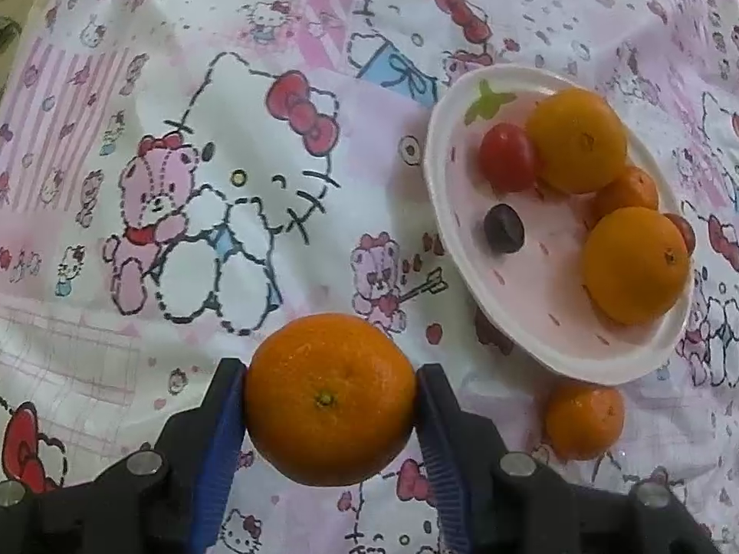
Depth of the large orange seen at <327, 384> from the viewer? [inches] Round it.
4 inches

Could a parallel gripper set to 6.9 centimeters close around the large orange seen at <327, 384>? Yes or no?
yes

